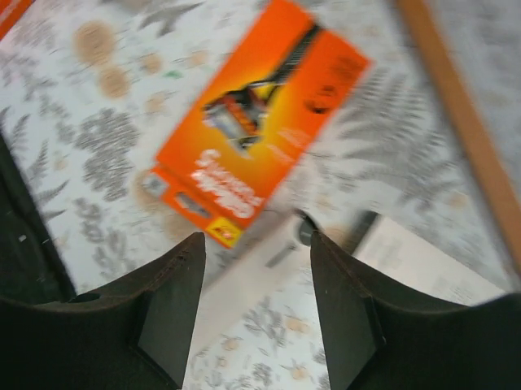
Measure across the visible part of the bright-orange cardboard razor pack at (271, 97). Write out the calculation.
Actual size ≈ 19.7 cm
Edges: (184, 215), (323, 28)
Size in the image = √((323 − 184)² + (215 − 28)²) = 233 px
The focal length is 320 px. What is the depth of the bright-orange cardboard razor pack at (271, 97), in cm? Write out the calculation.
Depth = focal length × actual size ÷ size in the image = 320 × 19.7 ÷ 233 = 27.1 cm
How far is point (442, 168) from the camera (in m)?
0.29
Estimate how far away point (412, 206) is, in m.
0.29
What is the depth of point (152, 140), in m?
0.29
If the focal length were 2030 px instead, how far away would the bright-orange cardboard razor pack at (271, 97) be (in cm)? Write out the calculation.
Depth = focal length × actual size ÷ size in the image = 2030 × 19.7 ÷ 233 = 171.6 cm
